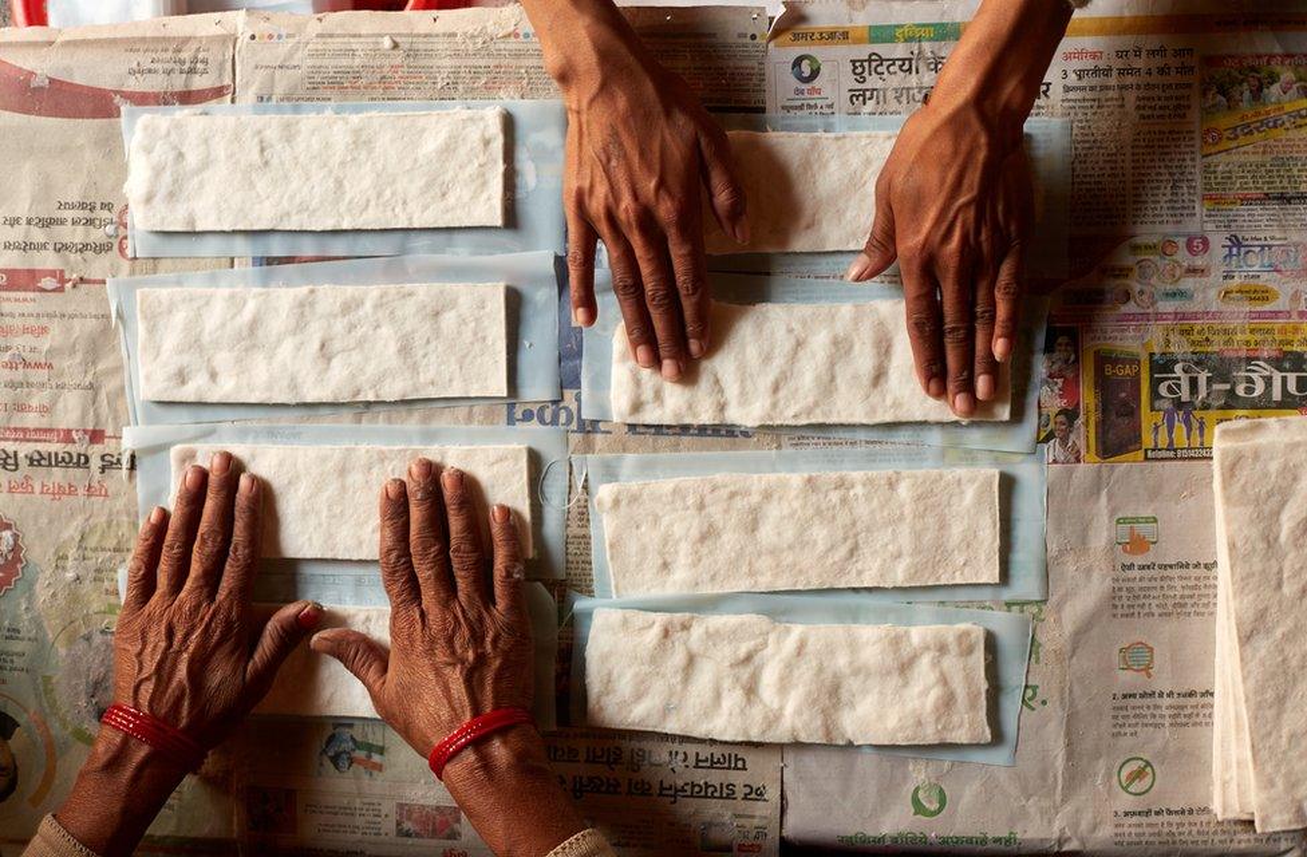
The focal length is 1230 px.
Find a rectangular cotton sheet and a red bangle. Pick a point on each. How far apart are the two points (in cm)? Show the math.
Rectangular cotton sheet: at (804, 533), depth ≈ 73.1 cm
Red bangle: at (156, 734), depth ≈ 71.6 cm
Difference in the image plane ≈ 39.7 cm
Depth difference = 73.1 - 71.6 = 1.5 cm
Distance = √(difference in the image plane² + depth difference²) = √(39.7² + 1.5²) = 39.7 cm
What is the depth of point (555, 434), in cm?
74.9
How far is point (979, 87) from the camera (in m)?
0.678
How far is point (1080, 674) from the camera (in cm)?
73.4
